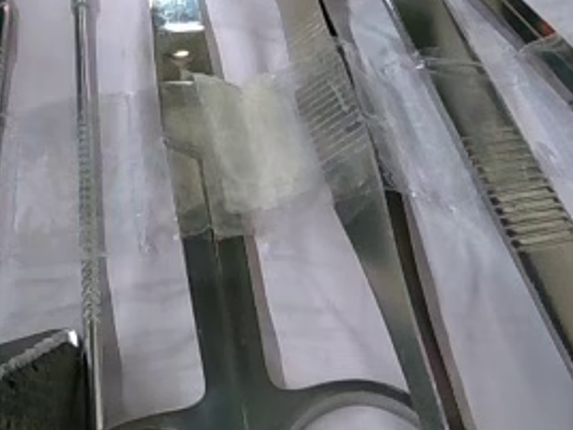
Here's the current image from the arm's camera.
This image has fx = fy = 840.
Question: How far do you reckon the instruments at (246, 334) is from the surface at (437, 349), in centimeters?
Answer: 2.4 cm

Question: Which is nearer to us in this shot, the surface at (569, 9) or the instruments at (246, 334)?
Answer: The instruments at (246, 334)

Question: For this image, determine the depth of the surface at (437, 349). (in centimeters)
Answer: 10.5 cm

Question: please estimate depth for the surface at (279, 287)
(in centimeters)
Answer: 11.3 cm

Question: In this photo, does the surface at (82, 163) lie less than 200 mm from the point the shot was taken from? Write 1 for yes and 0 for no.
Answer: 1

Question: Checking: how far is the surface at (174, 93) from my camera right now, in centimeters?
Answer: 14.0 cm

